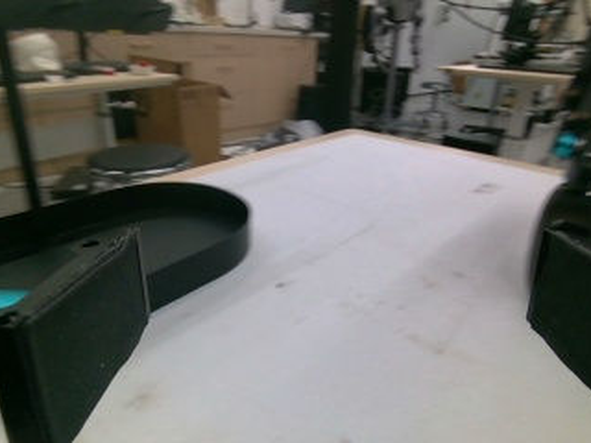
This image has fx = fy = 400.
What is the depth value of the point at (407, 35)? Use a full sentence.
In this image, the depth of the point at (407, 35) is roughly 366 cm.

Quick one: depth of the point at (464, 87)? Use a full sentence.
The range from the camera to the point at (464, 87) is 382 cm.

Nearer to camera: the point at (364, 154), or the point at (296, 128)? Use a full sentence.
Measured from the camera, the closer of the point at (364, 154) and the point at (296, 128) is the point at (364, 154).

